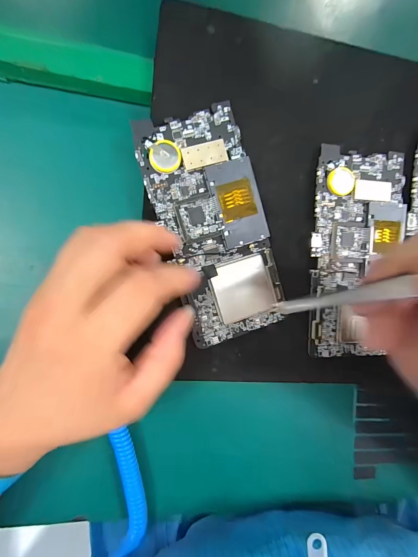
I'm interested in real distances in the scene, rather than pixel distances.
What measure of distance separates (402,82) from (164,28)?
0.577ft

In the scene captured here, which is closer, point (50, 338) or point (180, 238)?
point (50, 338)

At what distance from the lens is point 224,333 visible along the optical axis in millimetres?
203

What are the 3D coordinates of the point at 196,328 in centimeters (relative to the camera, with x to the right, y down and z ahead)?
(-0.9, 3.5, 19.8)

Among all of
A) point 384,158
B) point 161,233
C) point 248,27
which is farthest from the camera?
point 384,158

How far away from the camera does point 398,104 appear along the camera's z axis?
215 mm

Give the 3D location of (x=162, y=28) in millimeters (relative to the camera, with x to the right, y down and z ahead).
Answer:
(-30, -159, 179)

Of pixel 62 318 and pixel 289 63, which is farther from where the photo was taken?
pixel 289 63

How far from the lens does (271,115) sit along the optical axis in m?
0.206

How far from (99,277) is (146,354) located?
51 mm

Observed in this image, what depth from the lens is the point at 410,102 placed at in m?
0.215

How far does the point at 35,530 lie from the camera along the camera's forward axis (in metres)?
0.861

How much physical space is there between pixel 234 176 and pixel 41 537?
1.213 m

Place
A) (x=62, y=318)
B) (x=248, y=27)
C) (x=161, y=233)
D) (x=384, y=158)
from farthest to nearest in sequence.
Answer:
1. (x=384, y=158)
2. (x=248, y=27)
3. (x=161, y=233)
4. (x=62, y=318)

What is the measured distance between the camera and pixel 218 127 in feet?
0.631

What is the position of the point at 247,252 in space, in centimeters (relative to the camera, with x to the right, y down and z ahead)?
(2.8, -1.8, 20.2)

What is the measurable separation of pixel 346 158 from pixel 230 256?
0.373 feet

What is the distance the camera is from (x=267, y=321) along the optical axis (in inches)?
8.20

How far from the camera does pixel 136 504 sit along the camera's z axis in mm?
188

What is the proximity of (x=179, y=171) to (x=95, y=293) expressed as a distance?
0.338ft

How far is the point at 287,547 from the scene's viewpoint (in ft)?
0.547

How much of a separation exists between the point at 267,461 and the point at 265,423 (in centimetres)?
2.8

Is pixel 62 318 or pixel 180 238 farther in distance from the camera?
pixel 180 238
